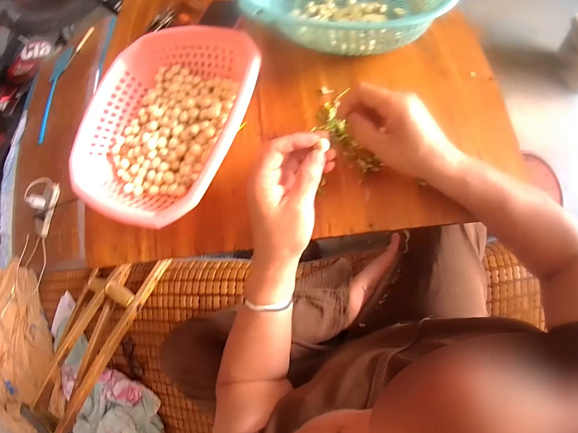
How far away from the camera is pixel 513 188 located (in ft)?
0.83

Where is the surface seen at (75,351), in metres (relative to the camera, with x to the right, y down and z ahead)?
(-0.664, 0.400, 0.685)

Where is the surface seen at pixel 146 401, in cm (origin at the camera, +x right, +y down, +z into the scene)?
(-37.3, 47.3, 60.7)

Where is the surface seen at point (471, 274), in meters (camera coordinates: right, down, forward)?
(0.321, 0.093, 0.449)

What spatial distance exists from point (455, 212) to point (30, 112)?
5.577 feet

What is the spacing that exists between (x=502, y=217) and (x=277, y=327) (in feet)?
0.97

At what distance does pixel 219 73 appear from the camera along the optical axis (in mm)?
383

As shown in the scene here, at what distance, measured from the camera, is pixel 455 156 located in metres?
0.26

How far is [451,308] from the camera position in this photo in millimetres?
434

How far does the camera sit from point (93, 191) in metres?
0.35

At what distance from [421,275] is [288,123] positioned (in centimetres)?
34.1

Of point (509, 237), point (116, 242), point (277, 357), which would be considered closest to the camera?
point (509, 237)

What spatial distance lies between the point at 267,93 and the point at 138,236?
0.892 ft

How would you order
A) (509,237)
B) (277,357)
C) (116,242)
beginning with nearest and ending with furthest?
1. (509,237)
2. (277,357)
3. (116,242)

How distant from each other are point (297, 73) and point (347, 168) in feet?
0.50

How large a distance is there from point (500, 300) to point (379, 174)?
1.367 feet

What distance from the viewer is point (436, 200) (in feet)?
1.05

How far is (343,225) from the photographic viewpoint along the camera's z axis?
1.101 ft

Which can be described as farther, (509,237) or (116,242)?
(116,242)

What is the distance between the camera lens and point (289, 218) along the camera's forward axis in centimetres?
27.9

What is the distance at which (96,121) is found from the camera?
0.38m
